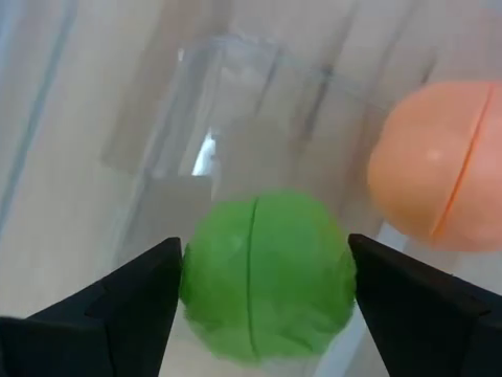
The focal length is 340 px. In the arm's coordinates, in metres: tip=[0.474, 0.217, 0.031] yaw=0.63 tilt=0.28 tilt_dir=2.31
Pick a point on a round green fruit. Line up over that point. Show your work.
Round green fruit: at (267, 274)
Going straight down, the gripper lands at: (262, 251)
Offset right in the picture ≈ -0.001 m
Offset up in the picture ≈ 0.002 m
Picture right, in the arm's axes = (cos(yaw), sin(yaw)) = (cos(0.63), sin(0.63)) = (0.808, 0.589)
Picture up, in the arm's axes = (-sin(yaw), cos(yaw)) = (-0.589, 0.808)
Move = offset right × picture right + offset up × picture up = -0.001 × (0.808, 0.589) + 0.002 × (-0.589, 0.808) = (-0.002, 0.001) m
Target = tip + move = (0.474, 0.217) + (-0.002, 0.001) = (0.472, 0.218) m
Length of the move = √((-0.002)² + 0.001²) = 0.002 m
Lined up before moving (within 0.02 m)? 0.002 < 0.02, so yes
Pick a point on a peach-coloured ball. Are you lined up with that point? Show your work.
Peach-coloured ball: at (460, 165)
Going straight down, the gripper lands at: (262, 251)
Offset right in the picture ≈ 0.048 m
Offset up in the picture ≈ 0.027 m
Picture right, in the arm's axes = (cos(yaw), sin(yaw)) = (cos(0.63), sin(0.63)) = (0.808, 0.589)
Picture up, in the arm's axes = (-sin(yaw), cos(yaw)) = (-0.589, 0.808)
Move = offset right × picture right + offset up × picture up = 0.048 × (0.808, 0.589) + 0.027 × (-0.589, 0.808) = (0.023, 0.050) m
Target = tip + move = (0.474, 0.217) + (0.023, 0.050) = (0.497, 0.267) m
Length of the move = √(0.023² + 0.050²) = 0.055 m
Lined up (within 0.02 m)? 0.055 ≥ 0.02, so no
